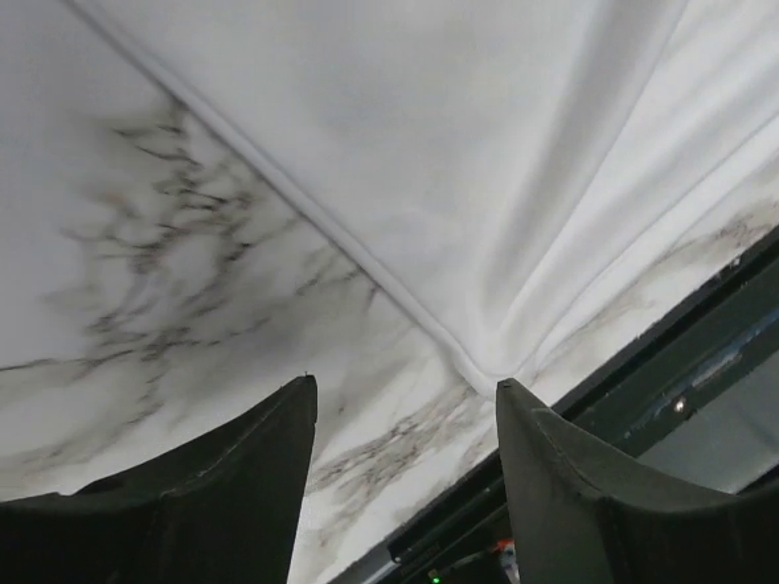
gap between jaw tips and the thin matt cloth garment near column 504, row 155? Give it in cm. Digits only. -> 7.1
